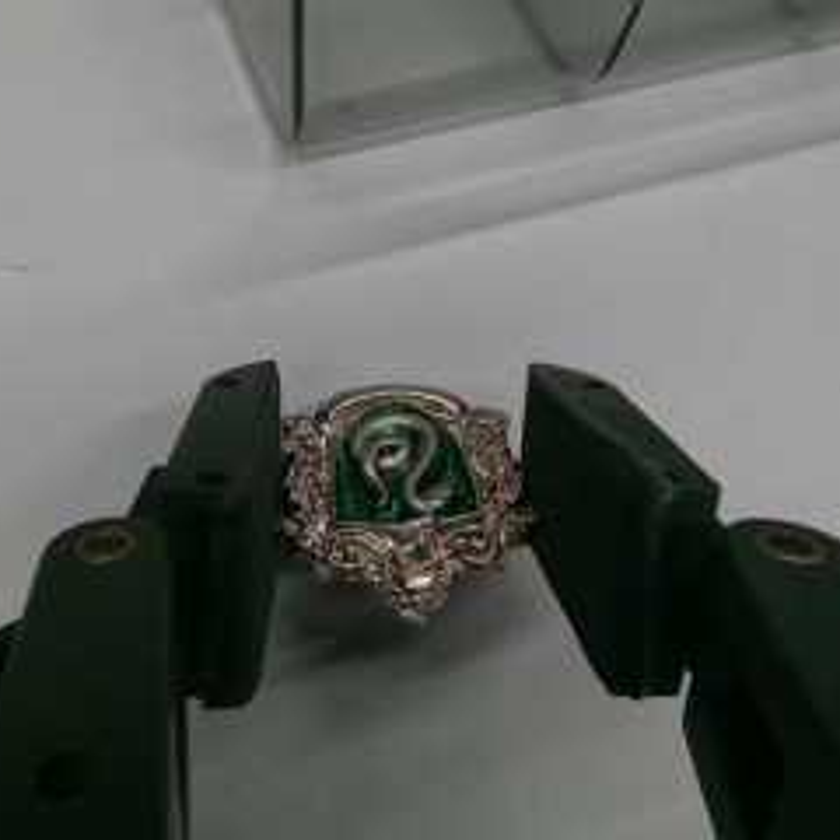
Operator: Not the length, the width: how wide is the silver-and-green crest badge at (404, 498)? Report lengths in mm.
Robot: 29 mm
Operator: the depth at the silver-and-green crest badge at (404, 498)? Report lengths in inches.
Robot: 3.7 in
